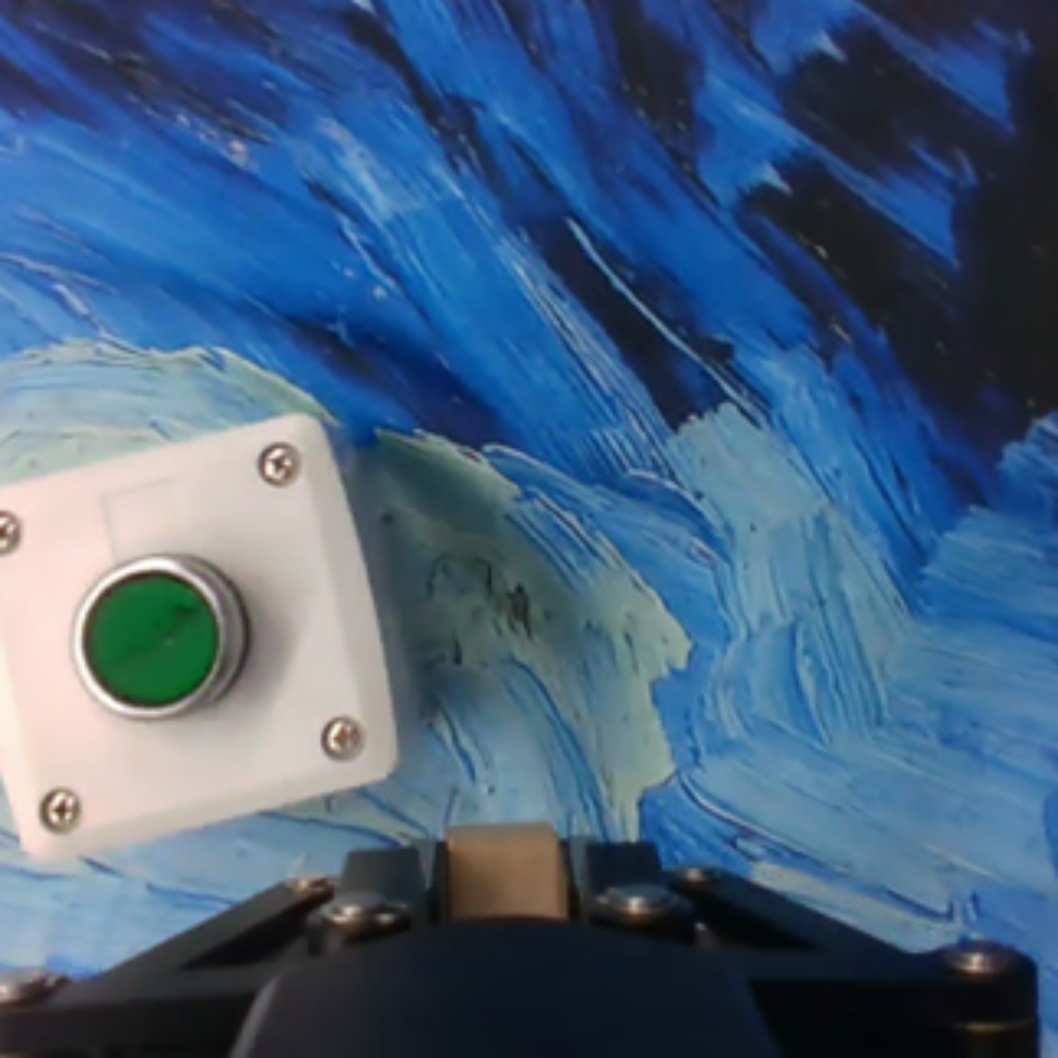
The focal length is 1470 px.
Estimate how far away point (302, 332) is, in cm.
33.3
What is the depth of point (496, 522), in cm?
33.0
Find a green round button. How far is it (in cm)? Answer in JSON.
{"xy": [149, 630], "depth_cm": 24.9}
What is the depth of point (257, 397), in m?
0.333
